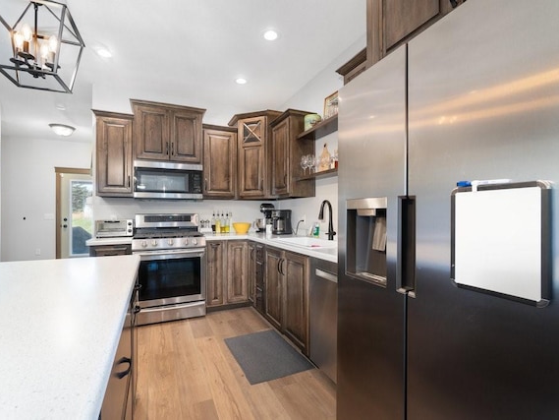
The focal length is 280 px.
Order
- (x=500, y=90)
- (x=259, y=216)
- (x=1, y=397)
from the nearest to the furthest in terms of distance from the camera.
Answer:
(x=1, y=397), (x=500, y=90), (x=259, y=216)

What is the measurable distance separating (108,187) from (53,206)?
373cm

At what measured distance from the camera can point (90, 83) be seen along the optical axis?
332cm

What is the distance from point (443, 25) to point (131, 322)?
65.2 inches

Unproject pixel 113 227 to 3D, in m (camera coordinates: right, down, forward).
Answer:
(-1.99, 0.21, 3.30)

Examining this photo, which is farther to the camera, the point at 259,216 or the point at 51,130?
the point at 51,130

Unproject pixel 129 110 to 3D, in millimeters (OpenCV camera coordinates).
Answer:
(-1935, -1276, 3548)

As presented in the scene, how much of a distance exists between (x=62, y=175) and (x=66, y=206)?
2.14 ft

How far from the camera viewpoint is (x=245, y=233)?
391 centimetres

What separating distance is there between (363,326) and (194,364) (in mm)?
1566

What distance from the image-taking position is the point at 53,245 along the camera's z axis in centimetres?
570

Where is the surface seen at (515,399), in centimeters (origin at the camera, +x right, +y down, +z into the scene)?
(59, 48, 71)

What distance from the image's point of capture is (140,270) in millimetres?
2919

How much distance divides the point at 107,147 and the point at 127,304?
2880 mm

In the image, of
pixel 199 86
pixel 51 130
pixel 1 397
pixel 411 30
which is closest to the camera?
pixel 1 397

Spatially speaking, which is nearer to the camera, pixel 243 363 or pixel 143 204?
pixel 243 363

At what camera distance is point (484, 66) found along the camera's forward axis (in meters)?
0.79

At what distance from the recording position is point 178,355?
7.62ft

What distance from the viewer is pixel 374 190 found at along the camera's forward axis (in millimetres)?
1186

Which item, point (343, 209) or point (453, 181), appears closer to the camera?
point (453, 181)

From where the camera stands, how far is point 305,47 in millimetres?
2589

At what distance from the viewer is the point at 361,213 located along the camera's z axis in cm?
129

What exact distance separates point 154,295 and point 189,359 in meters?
1.01
